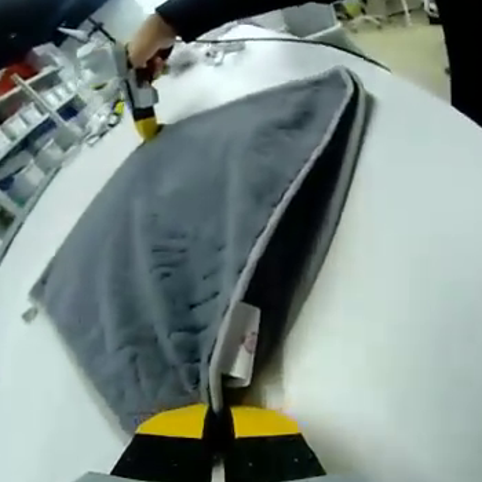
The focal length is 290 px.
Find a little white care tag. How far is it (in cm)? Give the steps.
Position in the image: (241, 340)
Opposite edges: (234, 385), (246, 304)
Size in the image = sqrt((246 - 234)**2 + (385 - 304)**2) = 82 px
Real size ~ 3.4 cm
Depth = focal length * real size / size in the image = 290 * 3.4 / 82 = 12.0 cm
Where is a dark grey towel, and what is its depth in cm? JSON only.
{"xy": [211, 243], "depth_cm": 17.9}
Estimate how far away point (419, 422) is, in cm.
7.7
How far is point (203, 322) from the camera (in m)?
0.148
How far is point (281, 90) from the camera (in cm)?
26.1
